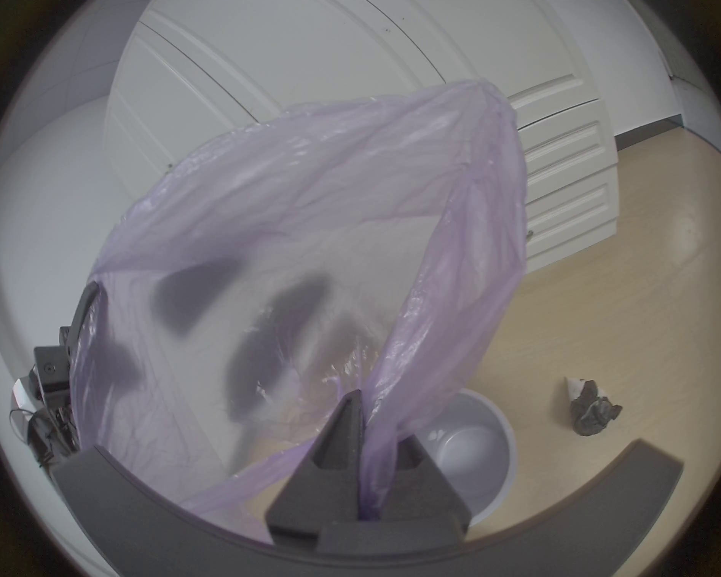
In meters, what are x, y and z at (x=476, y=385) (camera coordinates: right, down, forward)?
(0.317, 0.262, 0.455)

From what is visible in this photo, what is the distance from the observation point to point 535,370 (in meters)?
0.37

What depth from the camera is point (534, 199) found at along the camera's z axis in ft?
1.25

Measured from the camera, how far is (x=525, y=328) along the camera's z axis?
0.46m

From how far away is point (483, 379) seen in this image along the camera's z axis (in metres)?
0.45

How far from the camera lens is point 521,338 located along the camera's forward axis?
1.467ft

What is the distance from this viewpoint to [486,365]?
1.556 feet

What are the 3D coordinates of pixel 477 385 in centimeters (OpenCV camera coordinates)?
(31.9, 26.2, 45.2)

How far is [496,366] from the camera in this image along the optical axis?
0.45 m

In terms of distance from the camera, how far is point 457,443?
1.221 feet

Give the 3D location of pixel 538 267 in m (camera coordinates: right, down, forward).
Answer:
(0.592, -0.073, 0.516)

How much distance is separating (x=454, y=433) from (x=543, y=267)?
1.927ft

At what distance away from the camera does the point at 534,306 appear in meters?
0.47
